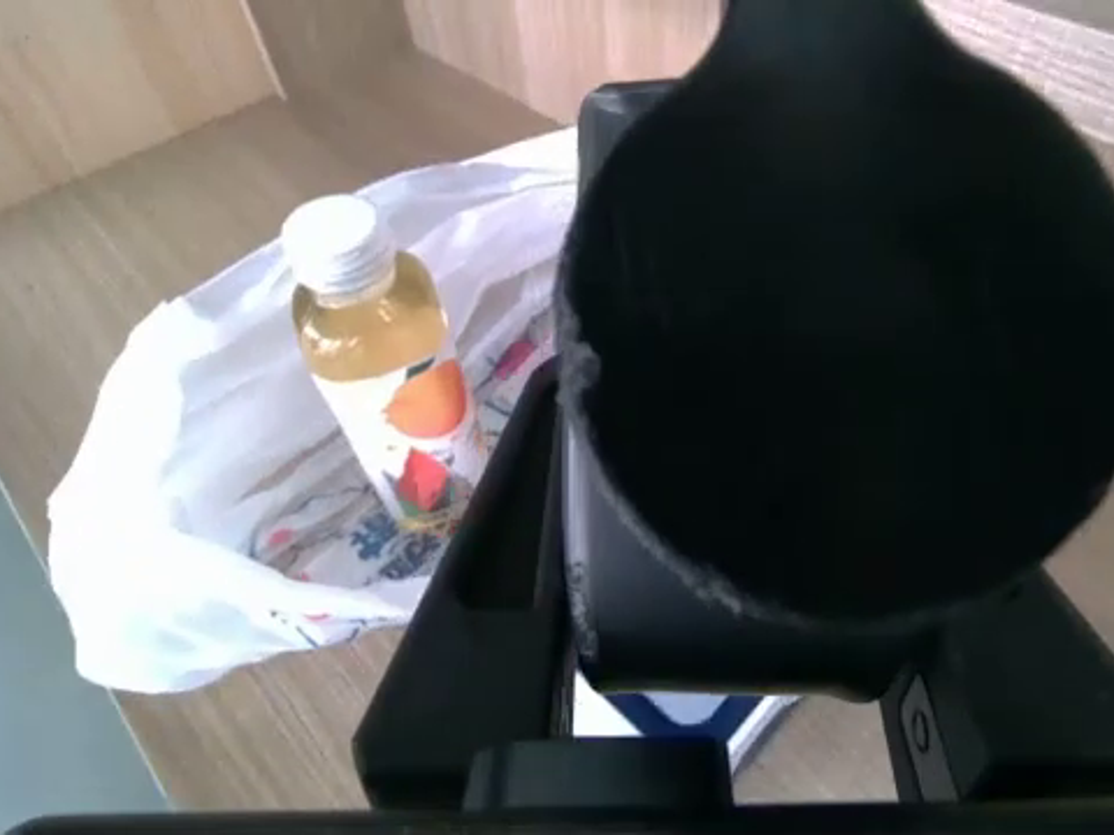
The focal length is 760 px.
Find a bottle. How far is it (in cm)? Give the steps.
Location: (367, 337)
Opposite edges: (316, 383), (448, 339)
Size in pixels = sqrt((448 - 316)^2 + (383 - 339)^2) = 139 px
True size: about 5.8 cm
Distance from the camera = focal length * true size / size in pixels = 760 * 5.8 / 139 = 31.7 cm
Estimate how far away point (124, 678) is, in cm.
32.7
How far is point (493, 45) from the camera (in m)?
0.678
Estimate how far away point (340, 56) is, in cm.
71.0
